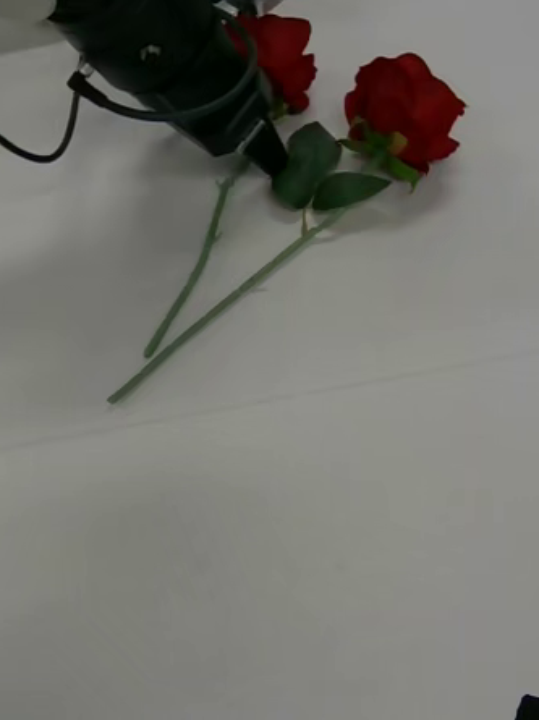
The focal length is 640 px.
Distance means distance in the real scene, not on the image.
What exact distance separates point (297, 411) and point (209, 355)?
2.97 inches

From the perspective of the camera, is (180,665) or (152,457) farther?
(152,457)

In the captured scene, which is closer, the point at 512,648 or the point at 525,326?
the point at 512,648

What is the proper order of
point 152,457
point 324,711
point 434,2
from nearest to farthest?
point 324,711 < point 152,457 < point 434,2

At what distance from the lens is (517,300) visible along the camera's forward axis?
45.9 cm

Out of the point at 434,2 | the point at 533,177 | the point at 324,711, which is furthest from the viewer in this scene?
the point at 434,2

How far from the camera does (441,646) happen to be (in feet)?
1.155

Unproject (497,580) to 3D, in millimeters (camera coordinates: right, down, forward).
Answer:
(132, 128, 368)

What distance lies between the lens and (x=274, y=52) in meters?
0.520

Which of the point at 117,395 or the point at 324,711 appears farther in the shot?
the point at 117,395

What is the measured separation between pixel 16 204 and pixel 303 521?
358mm

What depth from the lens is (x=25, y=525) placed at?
0.396 metres

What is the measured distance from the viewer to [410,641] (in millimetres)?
354

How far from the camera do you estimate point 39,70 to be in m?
0.611

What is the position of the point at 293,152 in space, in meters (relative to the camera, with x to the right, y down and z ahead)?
(0.018, -0.162, 0.515)

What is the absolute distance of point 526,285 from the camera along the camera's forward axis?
0.465 meters

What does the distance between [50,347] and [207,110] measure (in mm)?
198

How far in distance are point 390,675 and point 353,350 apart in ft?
0.681

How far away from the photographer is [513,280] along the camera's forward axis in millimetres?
467

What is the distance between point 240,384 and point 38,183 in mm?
265

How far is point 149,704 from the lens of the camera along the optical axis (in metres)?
0.342

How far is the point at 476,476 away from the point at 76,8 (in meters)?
0.355

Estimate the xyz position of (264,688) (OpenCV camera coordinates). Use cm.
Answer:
(-0.2, 18.5, 34.5)
